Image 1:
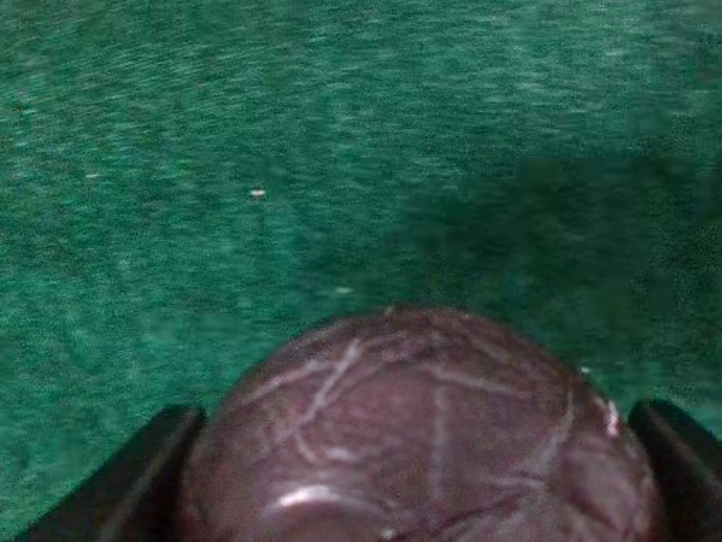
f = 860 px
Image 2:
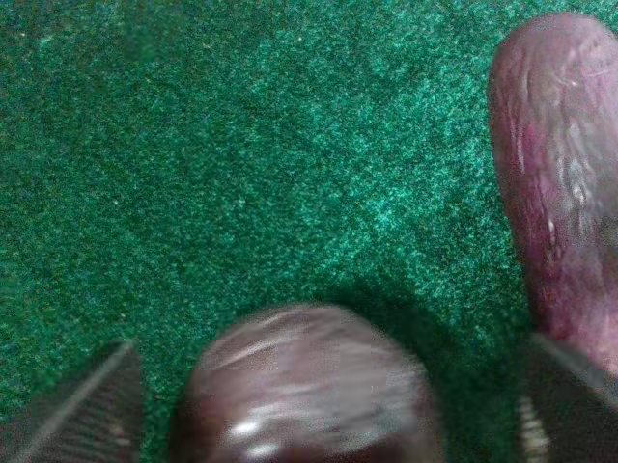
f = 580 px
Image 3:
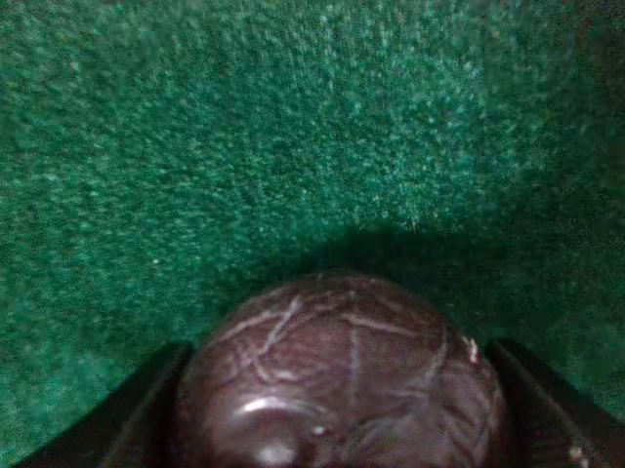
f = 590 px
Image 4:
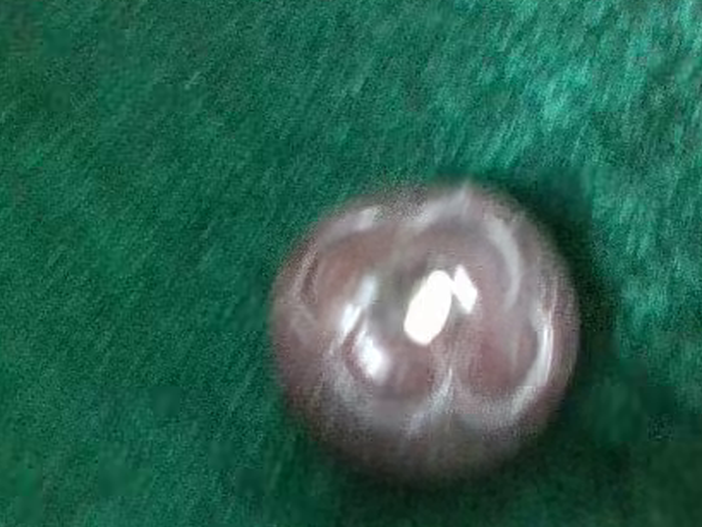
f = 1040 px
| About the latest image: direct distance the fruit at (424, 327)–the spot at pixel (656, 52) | 10.6 cm. |
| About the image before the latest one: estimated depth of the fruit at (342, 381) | 8.0 cm. |
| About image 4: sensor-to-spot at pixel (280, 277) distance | 19.8 cm. |
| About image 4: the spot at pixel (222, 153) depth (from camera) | 23.7 cm. |
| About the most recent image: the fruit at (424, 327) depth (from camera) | 18.2 cm. |
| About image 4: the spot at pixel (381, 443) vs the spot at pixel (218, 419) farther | The spot at pixel (218, 419). |
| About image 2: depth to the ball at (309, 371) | 11.8 cm. |
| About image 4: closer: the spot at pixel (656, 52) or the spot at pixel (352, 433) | The spot at pixel (352, 433). |
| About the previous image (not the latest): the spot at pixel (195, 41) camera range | 11.9 cm. |
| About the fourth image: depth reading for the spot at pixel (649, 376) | 23.5 cm. |
